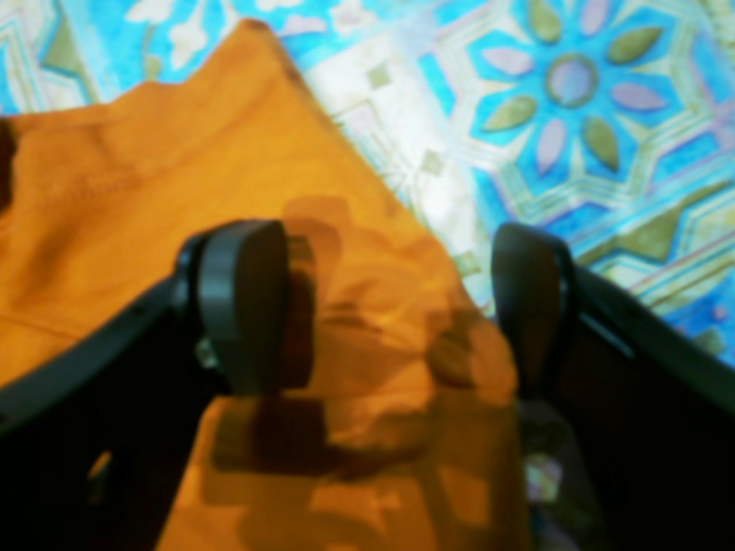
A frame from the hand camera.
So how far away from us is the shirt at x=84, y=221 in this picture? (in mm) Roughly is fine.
134 millimetres
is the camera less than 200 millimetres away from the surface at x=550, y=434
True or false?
true
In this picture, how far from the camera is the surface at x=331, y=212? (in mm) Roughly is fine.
114 millimetres
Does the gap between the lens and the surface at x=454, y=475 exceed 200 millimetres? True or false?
false
